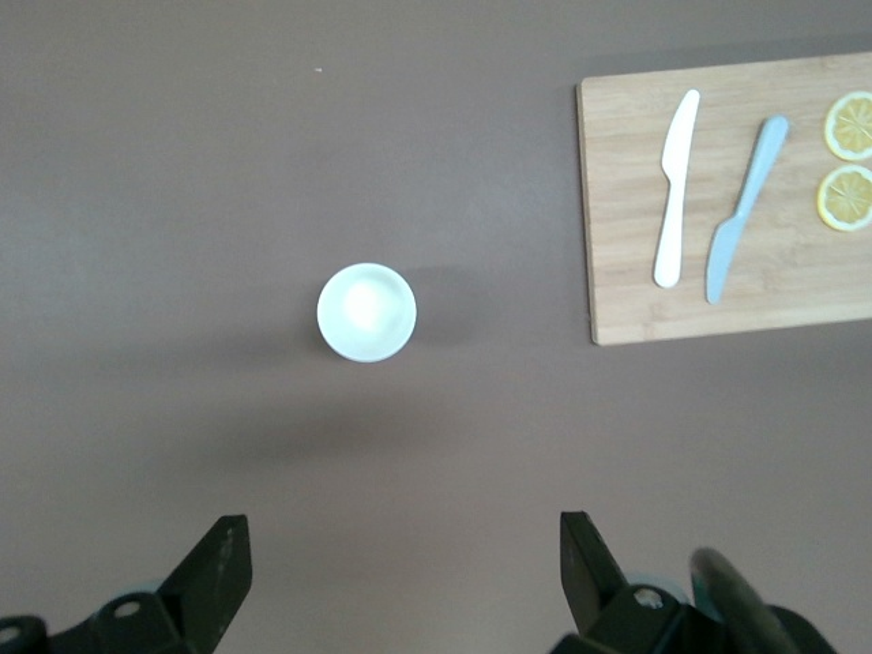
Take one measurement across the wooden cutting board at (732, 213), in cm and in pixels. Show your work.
Actual span ≈ 24.1 cm
Edge pixels: (719, 65), (743, 331)
Span in the image = √((743 − 719)² + (331 − 65)²) = 267 px
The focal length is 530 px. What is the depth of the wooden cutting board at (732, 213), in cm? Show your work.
Distance from the camera = focal length × actual span / span in the image = 530 × 24.1 / 267 = 47.8 cm
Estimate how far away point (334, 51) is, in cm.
46.2
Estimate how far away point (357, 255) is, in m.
0.485
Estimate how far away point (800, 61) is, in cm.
46.5
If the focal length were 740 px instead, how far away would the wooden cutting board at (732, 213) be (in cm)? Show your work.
Distance from the camera = focal length × actual span / span in the image = 740 × 24.1 / 267 = 66.8 cm
